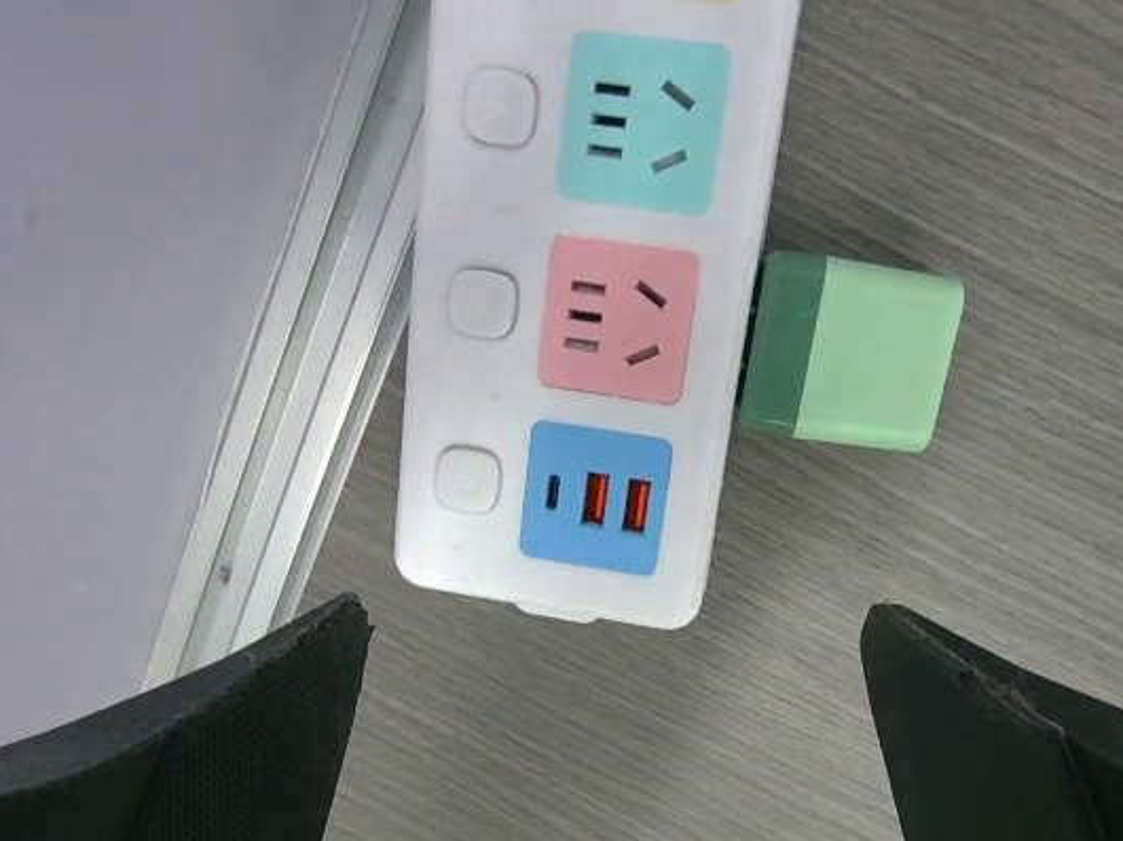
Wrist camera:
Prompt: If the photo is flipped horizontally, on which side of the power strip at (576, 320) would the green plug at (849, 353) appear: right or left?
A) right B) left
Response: B

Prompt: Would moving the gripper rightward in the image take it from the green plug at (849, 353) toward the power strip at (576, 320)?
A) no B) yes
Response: A

